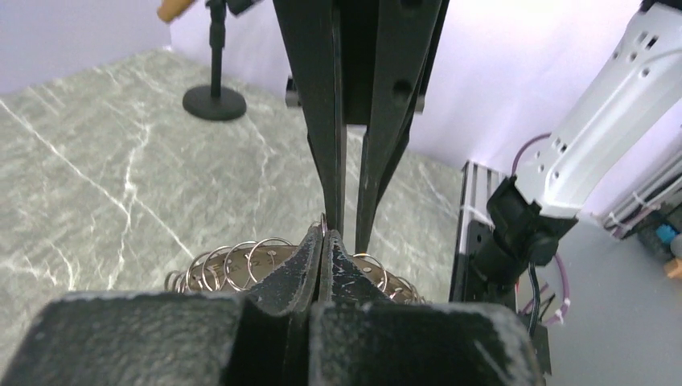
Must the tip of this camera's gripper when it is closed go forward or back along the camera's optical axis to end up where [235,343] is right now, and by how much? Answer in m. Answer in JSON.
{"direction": "back", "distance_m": 0.115}

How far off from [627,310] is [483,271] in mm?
245

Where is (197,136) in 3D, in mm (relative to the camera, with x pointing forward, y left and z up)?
(557, 229, 95)

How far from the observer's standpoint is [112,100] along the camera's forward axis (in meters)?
0.57

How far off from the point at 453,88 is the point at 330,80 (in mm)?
571

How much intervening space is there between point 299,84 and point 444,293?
384mm

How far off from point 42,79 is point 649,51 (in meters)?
0.79

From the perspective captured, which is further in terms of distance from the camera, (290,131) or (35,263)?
(290,131)

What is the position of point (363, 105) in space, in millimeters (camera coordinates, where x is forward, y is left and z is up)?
(150, -10, 39)

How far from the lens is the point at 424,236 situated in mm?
518

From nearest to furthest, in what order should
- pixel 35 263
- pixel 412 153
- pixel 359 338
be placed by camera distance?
pixel 359 338 < pixel 35 263 < pixel 412 153

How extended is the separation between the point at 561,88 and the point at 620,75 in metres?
0.33

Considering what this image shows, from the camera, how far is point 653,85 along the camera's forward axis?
288mm

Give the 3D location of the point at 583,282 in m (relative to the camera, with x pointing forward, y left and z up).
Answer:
(0.527, -0.373, -0.134)

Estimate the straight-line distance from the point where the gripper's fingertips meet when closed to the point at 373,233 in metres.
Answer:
0.35

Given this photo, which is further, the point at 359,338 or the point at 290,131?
the point at 290,131

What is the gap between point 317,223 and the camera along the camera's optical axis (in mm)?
483

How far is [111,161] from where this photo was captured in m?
0.47

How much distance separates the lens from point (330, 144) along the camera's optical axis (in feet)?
0.49

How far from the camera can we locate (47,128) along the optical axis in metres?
0.48

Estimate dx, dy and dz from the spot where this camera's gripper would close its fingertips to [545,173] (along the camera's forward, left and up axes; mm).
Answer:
(215, -223, 41)

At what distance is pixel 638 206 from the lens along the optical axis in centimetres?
61.9

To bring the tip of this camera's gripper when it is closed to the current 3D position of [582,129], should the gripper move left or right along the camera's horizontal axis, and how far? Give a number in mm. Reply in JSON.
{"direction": "right", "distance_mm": 241}

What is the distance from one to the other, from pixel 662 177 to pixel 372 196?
68.7 centimetres

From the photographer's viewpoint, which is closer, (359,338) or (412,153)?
(359,338)

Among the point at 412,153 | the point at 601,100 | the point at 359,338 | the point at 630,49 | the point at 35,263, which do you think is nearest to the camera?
the point at 359,338

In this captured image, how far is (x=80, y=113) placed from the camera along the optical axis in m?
0.53
